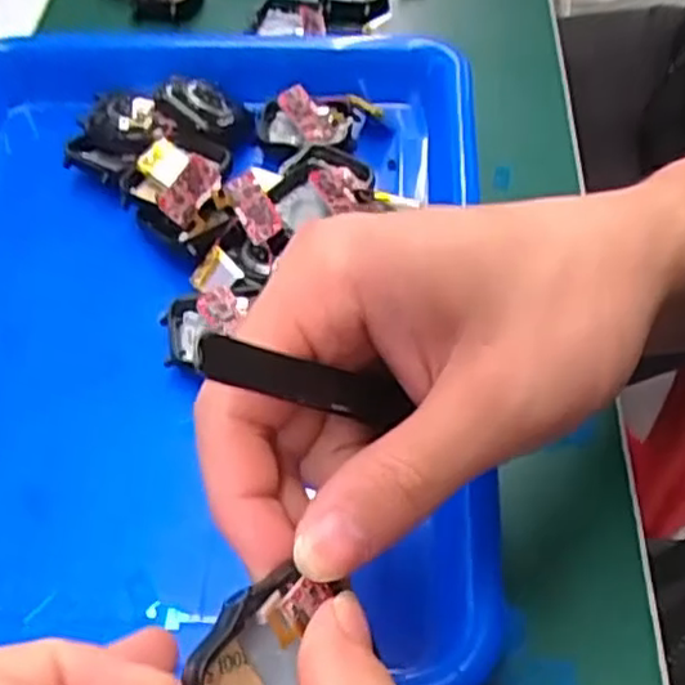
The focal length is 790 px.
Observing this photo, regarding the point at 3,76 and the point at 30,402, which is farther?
the point at 3,76

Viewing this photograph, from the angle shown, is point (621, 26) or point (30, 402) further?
point (621, 26)

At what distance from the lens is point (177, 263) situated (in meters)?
0.347

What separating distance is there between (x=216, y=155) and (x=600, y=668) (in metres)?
0.269

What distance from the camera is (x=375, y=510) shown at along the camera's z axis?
16.9cm

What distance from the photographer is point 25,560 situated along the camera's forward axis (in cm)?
26.1

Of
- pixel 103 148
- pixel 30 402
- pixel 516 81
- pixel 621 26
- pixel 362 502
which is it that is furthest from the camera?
pixel 621 26

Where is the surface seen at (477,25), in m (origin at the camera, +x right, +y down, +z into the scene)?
(0.090, -0.202, 0.570)

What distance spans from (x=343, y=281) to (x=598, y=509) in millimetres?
137

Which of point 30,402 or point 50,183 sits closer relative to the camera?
point 30,402

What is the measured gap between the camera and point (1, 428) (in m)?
0.308

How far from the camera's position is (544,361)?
172 mm

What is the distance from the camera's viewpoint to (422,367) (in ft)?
0.595

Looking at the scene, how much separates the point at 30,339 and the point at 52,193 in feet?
0.288

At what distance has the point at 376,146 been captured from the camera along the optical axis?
41.3 cm

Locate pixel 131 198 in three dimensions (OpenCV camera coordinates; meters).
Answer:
(-0.089, -0.057, 0.361)

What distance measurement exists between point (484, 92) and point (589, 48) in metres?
0.340

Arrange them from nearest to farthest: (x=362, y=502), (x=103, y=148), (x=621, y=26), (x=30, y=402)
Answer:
1. (x=362, y=502)
2. (x=30, y=402)
3. (x=103, y=148)
4. (x=621, y=26)

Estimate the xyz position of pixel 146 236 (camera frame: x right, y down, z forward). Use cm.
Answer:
(-8.3, -4.2, 35.8)

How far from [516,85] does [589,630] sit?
0.483 metres

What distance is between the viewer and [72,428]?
304 mm

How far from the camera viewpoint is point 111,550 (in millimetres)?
264

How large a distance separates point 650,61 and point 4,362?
2.594ft
